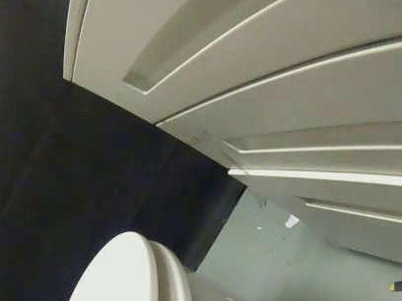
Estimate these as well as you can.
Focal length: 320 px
distance from camera to the spot at <32, 159>? 81.7cm
the depth at the spot at <3, 265>? 77.7cm
Quick one: depth of the spot at <67, 193>? 87.6cm
distance from camera to the spot at <0, 32>? 72.2cm
Distance from the spot at <67, 193> to the spot at <51, 14>? 64.1cm
How far away from the viewer does the spot at <50, 112> sit? 83.1cm
Find the distance between the spot at <3, 265> and the spot at <0, 32>. 80.8cm
is the spot at <19, 53> further away than 31cm from cam
True or false? true
